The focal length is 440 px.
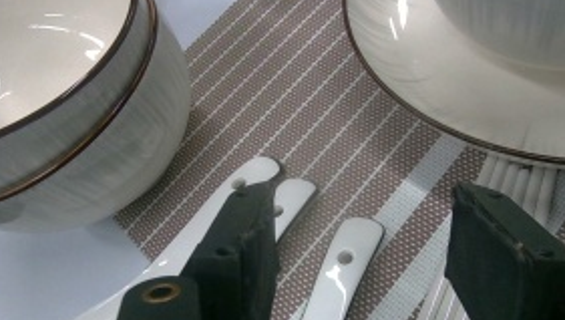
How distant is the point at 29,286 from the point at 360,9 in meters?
0.20

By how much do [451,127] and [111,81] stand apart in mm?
111

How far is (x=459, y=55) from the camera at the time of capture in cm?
18.6

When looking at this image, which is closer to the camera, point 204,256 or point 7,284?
point 204,256

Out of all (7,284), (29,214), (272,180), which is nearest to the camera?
(29,214)

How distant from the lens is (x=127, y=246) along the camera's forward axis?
203mm

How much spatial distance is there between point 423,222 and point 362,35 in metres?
0.08

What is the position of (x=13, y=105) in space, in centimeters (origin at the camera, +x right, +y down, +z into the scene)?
(-11.0, -2.2, 19.2)

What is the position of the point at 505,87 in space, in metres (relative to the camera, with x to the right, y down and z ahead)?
(0.090, -0.029, 0.170)

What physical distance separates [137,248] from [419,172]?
128mm

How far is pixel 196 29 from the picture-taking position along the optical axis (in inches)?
10.44

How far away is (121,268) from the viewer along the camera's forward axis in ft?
0.65

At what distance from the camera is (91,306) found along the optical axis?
194 millimetres

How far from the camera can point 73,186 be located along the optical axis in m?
0.15

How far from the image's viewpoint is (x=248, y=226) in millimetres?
82

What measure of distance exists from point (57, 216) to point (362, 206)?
0.11 metres

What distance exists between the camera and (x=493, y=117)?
6.44 inches

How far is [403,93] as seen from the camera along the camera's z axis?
0.17 m

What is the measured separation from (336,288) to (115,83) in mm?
100

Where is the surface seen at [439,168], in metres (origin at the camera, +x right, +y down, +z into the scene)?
(0.063, 0.003, 0.171)

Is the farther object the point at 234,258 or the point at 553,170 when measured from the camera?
the point at 553,170

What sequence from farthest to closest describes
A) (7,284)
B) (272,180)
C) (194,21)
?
(194,21) → (7,284) → (272,180)
